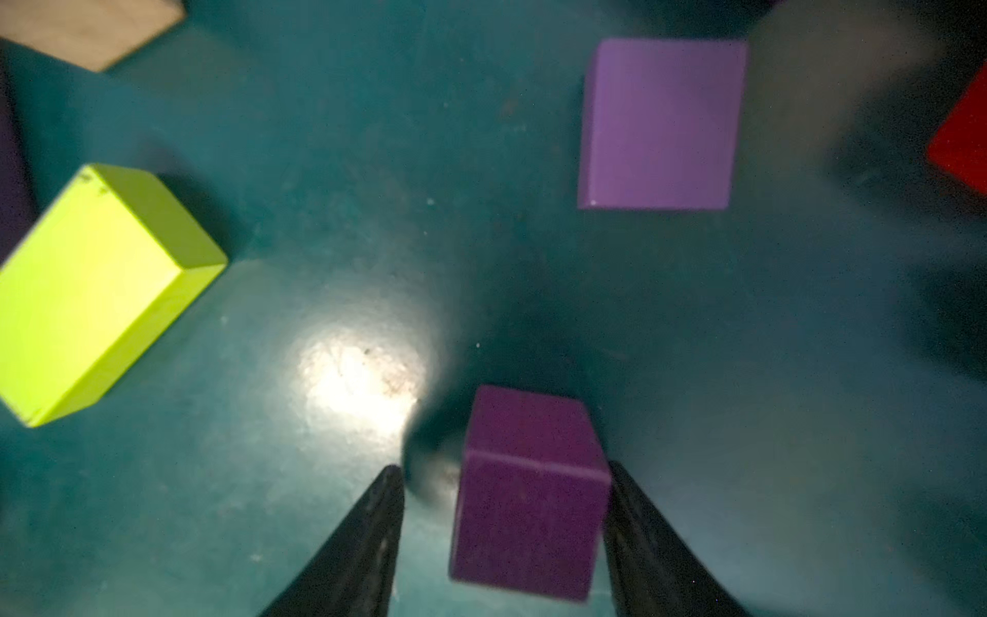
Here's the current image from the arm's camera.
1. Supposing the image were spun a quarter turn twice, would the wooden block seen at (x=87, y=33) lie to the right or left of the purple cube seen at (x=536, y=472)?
right
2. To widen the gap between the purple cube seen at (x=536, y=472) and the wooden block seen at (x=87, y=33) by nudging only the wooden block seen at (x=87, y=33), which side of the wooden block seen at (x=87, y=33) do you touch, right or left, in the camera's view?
right
